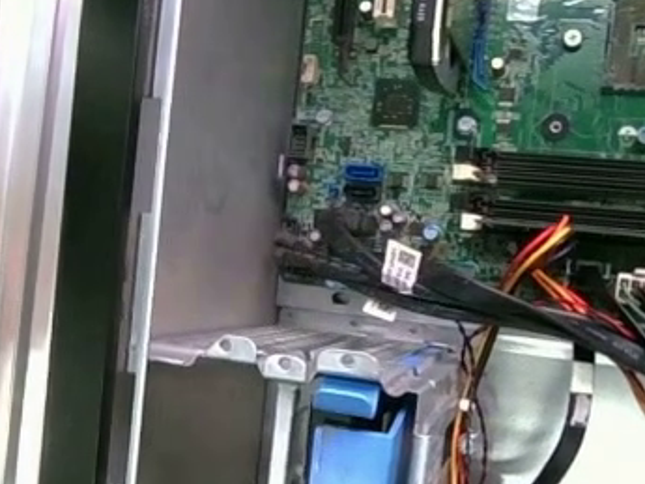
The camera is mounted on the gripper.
How far from the camera would you say the spot at (0,124) is? Report lengths in mm. Tell me briefly. -> Depth: 427 millimeters.
camera to the spot at (326,185) distance pls
Report lengths in mm. Tell me briefly. -> About 347 millimeters from the camera.
How far are the spot at (0,124) and the spot at (518,434) from each other? Report lengths in mm. Tell me briefly. -> Close to 326 millimeters.
I'd like to know how much farther the spot at (15,128) is than the spot at (518,434) from where the camera is. Report lengths in mm. Tell me briefly. -> 92 millimeters, approximately.
What is the true 3D distance from the spot at (485,335) to the spot at (15,128)? Report lengths in mm. Tell me briefly. -> 293 millimeters
what is distance of the spot at (485,335) to the camera
Report lengths in mm. Tell me briefly. -> Roughly 276 millimeters.
Check whether the distance from the camera to the spot at (275,98) exceeds 500 millimeters. -> no
The spot at (582,184) — depth? Report lengths in mm. Tell me briefly. -> Its depth is about 309 millimeters.
